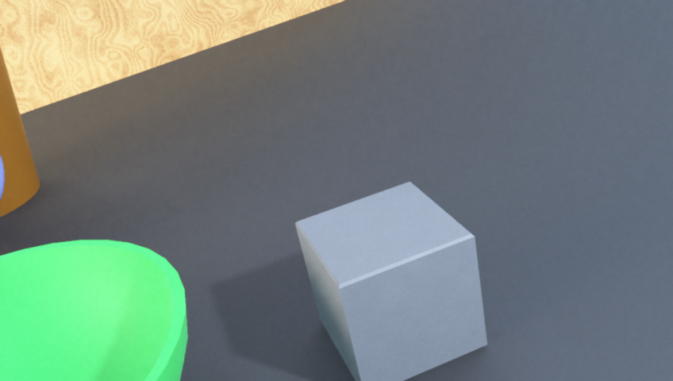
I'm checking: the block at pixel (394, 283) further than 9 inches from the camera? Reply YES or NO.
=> NO
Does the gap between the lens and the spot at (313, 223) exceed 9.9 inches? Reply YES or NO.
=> NO
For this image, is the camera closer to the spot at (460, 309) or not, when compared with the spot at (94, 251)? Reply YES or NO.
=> YES
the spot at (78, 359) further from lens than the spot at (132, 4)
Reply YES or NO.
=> NO
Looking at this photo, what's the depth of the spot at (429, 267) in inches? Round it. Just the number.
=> 7
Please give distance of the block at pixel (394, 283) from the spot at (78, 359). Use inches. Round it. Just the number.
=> 4
